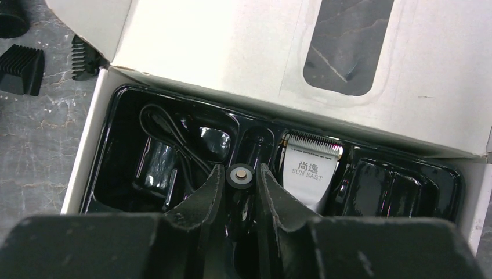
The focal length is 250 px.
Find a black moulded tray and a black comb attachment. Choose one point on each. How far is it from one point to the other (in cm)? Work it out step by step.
Black moulded tray: at (388, 183), depth ≈ 16.8 cm
Black comb attachment: at (22, 58), depth ≈ 27.0 cm
Difference across the image ≈ 35.8 cm
Depth difference = 27.0 − 16.8 = 10.2 cm
Distance = √(difference across the image² + depth difference²) = √(35.8² + 10.2²) = 37.2 cm
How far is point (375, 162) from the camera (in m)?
0.17
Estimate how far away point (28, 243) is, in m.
0.03
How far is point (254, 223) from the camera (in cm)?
18.0
